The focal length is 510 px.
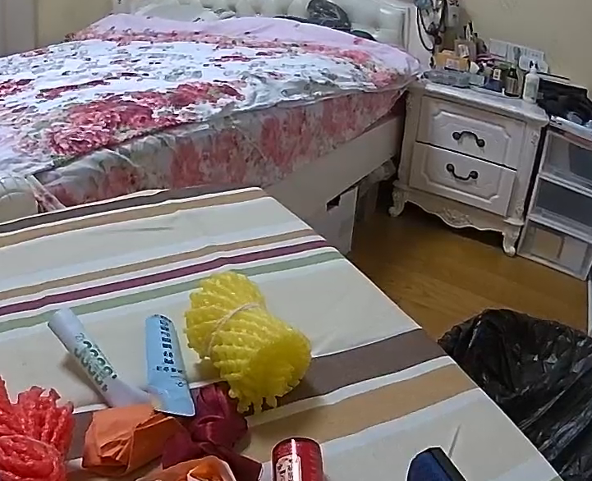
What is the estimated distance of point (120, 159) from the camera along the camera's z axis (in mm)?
728

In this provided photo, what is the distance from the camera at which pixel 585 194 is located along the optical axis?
5.494ft

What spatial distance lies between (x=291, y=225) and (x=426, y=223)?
5.472 ft

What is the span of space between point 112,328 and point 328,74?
1194 mm

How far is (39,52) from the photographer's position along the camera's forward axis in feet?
6.43

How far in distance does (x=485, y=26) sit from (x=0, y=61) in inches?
80.30

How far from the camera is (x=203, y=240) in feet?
1.37

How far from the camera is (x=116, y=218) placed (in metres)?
0.45

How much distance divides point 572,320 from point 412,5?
1.42m

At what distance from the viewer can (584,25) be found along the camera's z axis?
5.749ft

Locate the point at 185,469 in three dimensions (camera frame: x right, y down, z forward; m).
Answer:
(-0.041, 0.088, 0.177)

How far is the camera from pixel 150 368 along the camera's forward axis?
0.26 metres

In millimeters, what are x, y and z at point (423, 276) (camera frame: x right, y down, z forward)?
(431, 110, 1665)

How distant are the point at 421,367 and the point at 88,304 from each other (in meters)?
0.23

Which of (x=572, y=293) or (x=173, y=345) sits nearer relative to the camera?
(x=173, y=345)

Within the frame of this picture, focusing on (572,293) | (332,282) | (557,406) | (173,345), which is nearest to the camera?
(173,345)

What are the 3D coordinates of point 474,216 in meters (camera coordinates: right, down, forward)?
(0.700, -0.111, 1.886)

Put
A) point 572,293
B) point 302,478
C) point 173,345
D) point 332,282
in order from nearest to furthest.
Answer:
point 302,478
point 173,345
point 332,282
point 572,293

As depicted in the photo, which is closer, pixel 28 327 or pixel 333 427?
pixel 333 427

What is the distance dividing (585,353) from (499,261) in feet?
4.72

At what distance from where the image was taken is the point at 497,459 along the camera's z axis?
24.0 cm

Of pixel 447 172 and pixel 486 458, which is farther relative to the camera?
pixel 447 172

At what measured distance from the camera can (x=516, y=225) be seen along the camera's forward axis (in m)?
1.81
